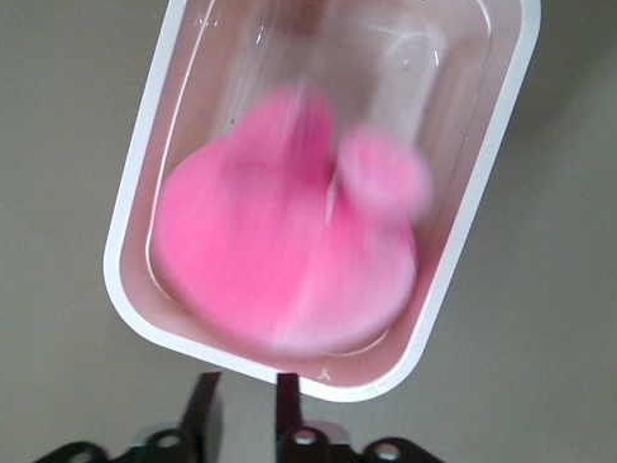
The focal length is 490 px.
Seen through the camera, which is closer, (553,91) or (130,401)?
(553,91)

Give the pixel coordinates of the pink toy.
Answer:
(290,252)

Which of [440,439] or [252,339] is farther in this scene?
[440,439]

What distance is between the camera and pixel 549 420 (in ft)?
1.633

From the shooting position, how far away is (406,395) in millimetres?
499

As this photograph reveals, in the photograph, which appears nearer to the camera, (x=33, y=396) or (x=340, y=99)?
(x=340, y=99)

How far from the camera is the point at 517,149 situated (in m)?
0.459

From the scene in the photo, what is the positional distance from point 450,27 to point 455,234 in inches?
7.65

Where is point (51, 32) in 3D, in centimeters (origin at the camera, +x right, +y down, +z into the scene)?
(-24.9, -19.3, 45.3)

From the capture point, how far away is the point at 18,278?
491 mm

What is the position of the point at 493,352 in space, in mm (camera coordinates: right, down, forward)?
(180, 118, 489)

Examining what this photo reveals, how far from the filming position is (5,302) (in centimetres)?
49.5

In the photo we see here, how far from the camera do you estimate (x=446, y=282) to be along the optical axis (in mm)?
340

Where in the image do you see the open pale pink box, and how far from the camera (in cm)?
(510, 105), 31.9 cm

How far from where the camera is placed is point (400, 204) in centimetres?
32.1

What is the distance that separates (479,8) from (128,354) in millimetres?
450

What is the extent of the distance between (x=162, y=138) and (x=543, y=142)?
0.338m

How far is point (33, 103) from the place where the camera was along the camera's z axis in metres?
0.464

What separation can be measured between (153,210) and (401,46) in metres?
0.265
